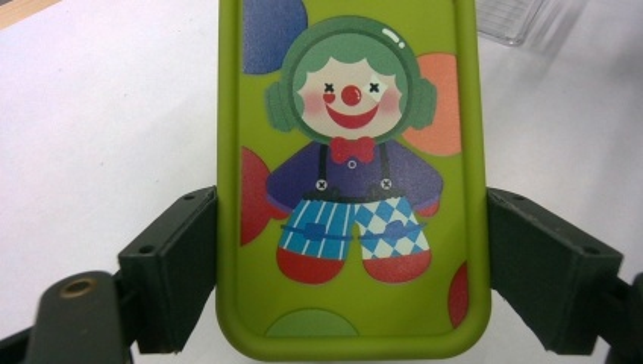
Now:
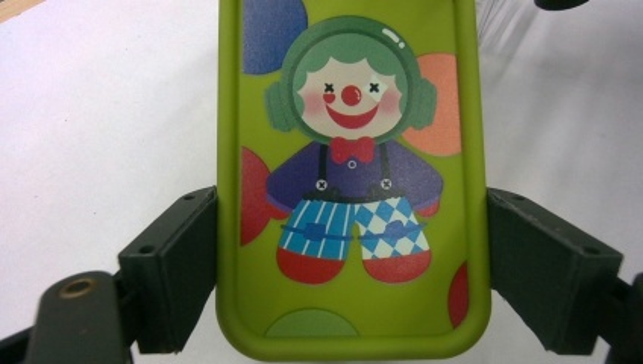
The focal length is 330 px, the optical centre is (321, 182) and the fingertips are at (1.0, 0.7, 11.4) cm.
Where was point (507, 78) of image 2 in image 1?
[551, 75]
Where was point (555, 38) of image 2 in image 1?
[599, 36]
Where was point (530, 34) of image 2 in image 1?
[574, 32]
